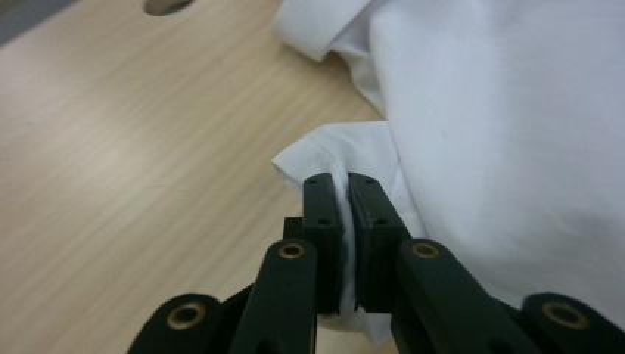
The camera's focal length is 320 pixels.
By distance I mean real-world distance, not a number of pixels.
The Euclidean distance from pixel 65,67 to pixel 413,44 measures 9.8 inches.
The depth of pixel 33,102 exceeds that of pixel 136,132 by 1.2 inches.
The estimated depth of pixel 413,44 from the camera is 6.2 inches.
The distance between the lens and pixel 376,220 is 3.1 inches.
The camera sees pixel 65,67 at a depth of 9.4 inches.
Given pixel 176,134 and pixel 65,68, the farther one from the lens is pixel 65,68.
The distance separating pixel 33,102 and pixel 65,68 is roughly 1.4 inches.
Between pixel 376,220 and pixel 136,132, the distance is 6.8 inches.
